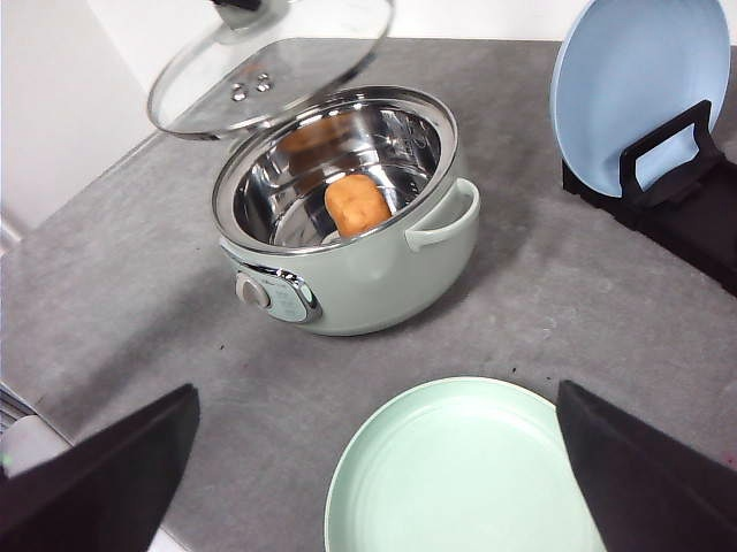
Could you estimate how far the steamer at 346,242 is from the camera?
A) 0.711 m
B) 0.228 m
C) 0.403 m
C
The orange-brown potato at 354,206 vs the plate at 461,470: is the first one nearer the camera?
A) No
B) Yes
A
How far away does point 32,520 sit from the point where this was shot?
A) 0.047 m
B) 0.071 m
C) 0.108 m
B
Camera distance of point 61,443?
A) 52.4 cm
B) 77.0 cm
A
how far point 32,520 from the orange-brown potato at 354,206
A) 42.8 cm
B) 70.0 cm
A
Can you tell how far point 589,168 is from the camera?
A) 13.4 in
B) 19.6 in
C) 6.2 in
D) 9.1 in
B
